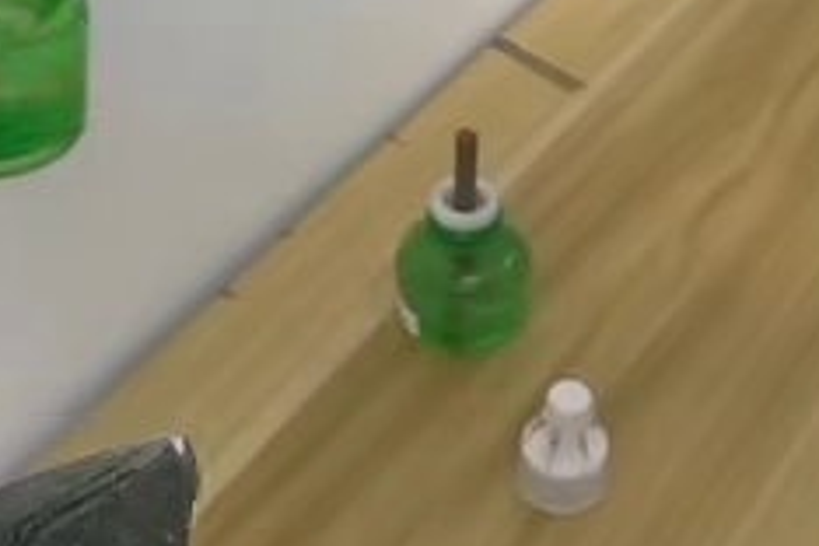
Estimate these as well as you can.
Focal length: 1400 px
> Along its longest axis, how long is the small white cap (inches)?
1.5
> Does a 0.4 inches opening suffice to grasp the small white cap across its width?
Nope.
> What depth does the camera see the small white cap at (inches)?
15.2
